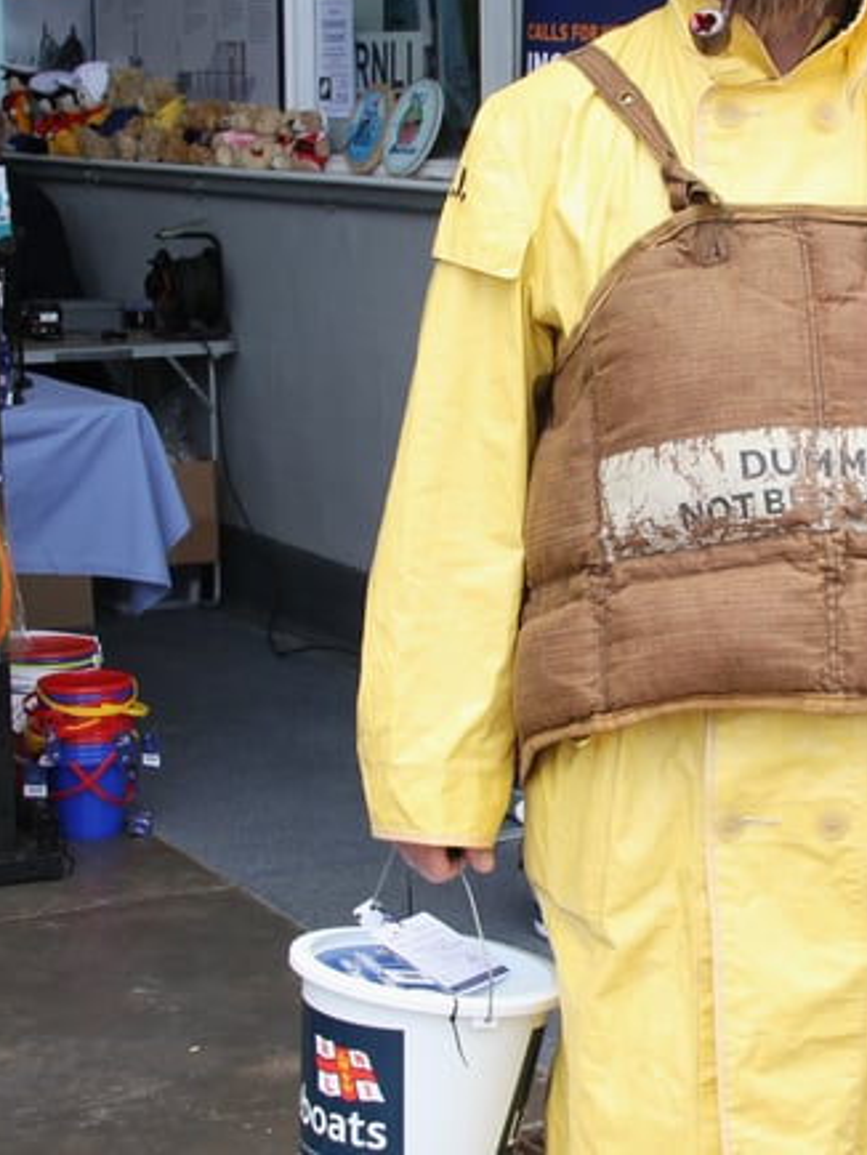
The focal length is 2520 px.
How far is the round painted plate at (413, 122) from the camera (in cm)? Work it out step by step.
Endpoints: (428, 79), (399, 177)
Actual span: about 30.4 cm
Span in the image = sqrt((428 - 399)^2 + (177 - 79)^2) = 102 px
Distance = focal length * actual span / span in the image = 2520 * 30.4 / 102 = 751.1 cm
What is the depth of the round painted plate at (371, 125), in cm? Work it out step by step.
Endpoints: (375, 87), (360, 174)
Actual span: about 27.3 cm
Span in the image = sqrt((375 - 360)^2 + (174 - 87)^2) = 88 px
Distance = focal length * actual span / span in the image = 2520 * 27.3 / 88 = 781.8 cm
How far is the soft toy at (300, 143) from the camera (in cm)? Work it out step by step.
Endpoints: (303, 110), (303, 171)
Actual span: about 19.8 cm
Span in the image = 171 - 110 = 61 px
Distance = focal length * actual span / span in the image = 2520 * 19.8 / 61 = 818.0 cm
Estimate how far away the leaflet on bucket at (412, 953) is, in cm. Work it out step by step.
Endpoints: (321, 952), (495, 980)
Actual span: about 19.3 cm
Span in the image = sqrt((495 - 321)^2 + (980 - 952)^2) = 176 px
Distance = focal length * actual span / span in the image = 2520 * 19.3 / 176 = 276.3 cm
